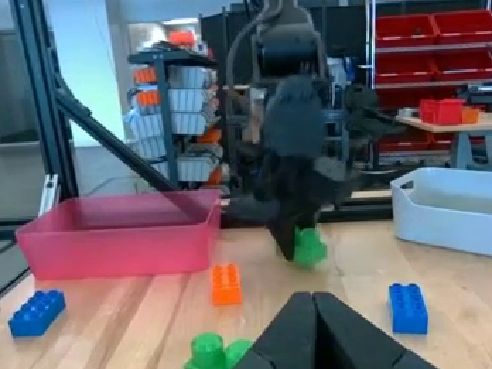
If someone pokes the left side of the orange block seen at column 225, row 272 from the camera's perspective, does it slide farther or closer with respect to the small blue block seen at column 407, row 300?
closer
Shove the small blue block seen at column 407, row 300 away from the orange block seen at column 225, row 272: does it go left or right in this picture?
right
